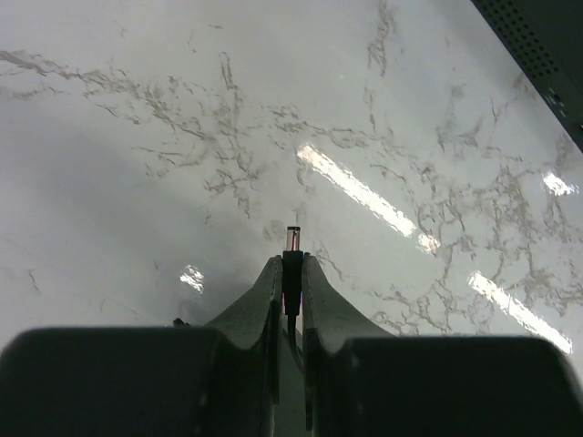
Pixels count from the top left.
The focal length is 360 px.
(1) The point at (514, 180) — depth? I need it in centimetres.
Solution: 22.4
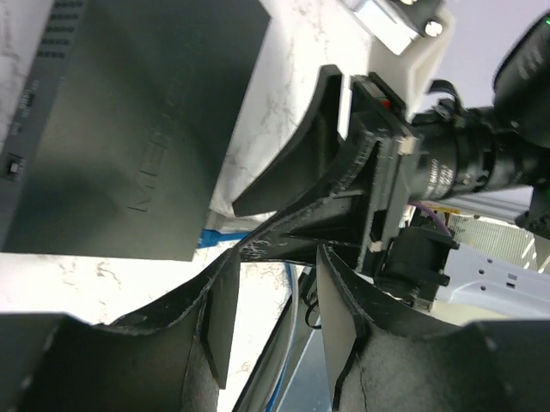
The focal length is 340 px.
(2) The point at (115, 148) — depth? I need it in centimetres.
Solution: 14.2
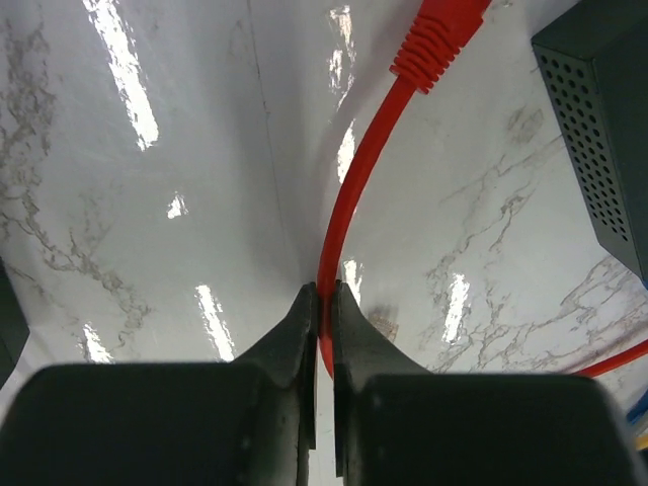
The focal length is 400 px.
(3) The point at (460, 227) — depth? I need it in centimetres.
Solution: 14.8
